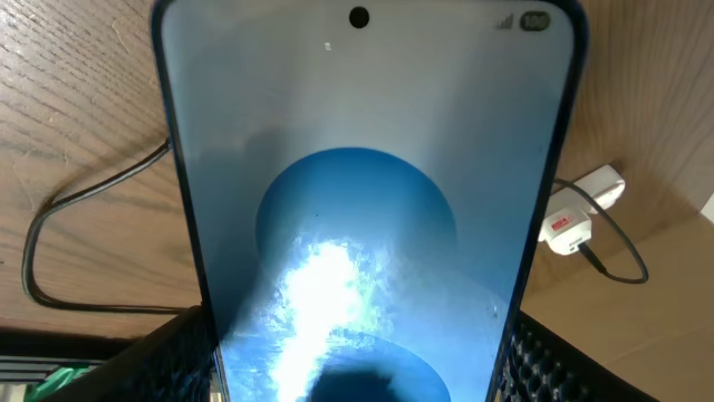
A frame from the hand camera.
jaw tips to the white adapter plug at (x=571, y=221) forward along the gripper's axis = 274 millimetres.
TCP correction for the phone at (x=357, y=168) = Right by 0 millimetres and up by 47 millimetres.
sideways move to the white adapter plug at (x=571, y=221) = Right by 231 millimetres.
